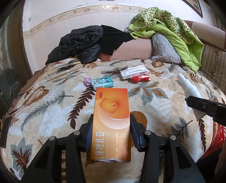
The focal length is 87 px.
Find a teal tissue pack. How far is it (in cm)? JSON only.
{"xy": [102, 83], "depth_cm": 29.4}
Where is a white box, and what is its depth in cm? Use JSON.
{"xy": [134, 71], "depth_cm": 32.6}
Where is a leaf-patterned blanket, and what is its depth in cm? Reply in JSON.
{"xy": [49, 101], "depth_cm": 24.9}
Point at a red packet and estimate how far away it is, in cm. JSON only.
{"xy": [141, 78], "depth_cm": 30.8}
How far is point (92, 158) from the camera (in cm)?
7.1
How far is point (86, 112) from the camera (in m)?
0.212
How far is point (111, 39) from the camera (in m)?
0.575
